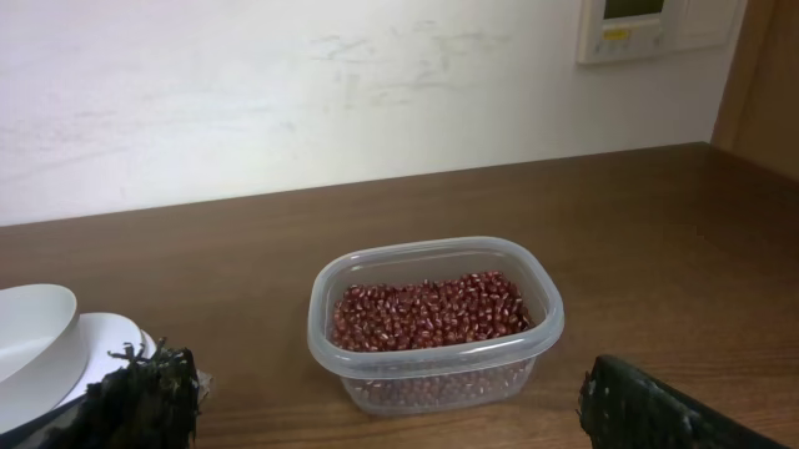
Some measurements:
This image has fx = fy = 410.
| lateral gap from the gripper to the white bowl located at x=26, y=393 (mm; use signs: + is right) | -215 |
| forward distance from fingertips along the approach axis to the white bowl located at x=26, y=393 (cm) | 9.8 |
